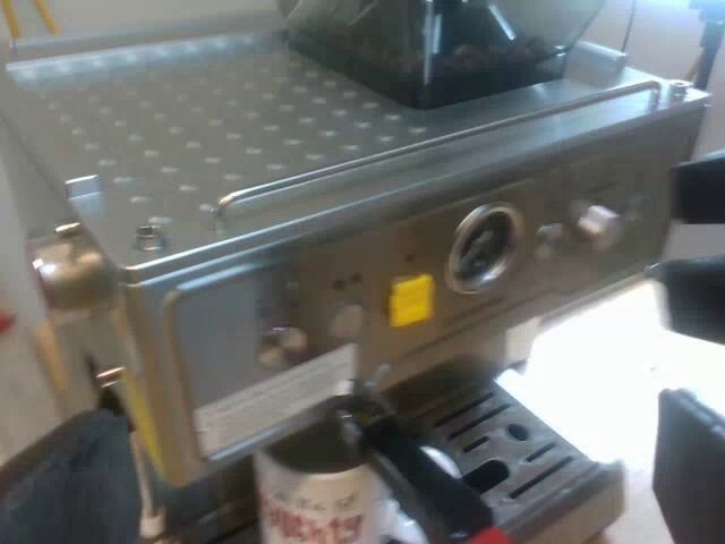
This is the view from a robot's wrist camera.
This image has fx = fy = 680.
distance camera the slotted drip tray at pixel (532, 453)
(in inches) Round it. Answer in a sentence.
It's about 20 inches away.

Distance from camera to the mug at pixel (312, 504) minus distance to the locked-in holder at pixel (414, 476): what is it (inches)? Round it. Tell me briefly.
3 inches behind.

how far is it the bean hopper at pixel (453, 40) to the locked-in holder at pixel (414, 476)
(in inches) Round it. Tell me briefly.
Just about 8 inches.

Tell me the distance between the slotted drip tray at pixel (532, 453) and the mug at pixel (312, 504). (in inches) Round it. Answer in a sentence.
I'd say 8 inches.

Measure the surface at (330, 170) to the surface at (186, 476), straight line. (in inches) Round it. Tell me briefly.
Approximately 5 inches.

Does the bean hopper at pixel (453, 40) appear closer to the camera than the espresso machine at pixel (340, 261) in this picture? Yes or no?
no

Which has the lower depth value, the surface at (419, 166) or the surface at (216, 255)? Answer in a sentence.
It looks like the surface at (216, 255) is nearer.

